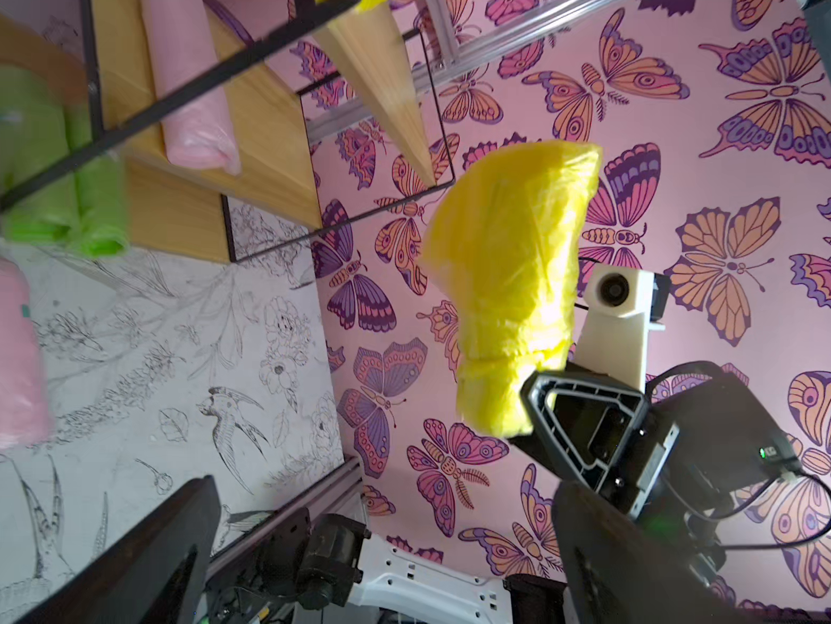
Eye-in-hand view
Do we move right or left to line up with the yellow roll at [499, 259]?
Right, no doubt.

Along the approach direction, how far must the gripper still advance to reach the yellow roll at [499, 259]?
Estimated 9.9 centimetres.

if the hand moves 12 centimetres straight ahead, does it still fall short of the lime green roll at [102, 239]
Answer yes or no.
Yes

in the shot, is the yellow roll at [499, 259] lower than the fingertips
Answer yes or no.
No.

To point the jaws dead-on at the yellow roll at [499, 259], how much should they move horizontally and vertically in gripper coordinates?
It's 5.3 centimetres to the right and 2.6 centimetres up.

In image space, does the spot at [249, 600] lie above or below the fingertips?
In the picture, the spot at [249, 600] is below the fingertips.

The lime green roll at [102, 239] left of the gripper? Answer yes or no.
Yes

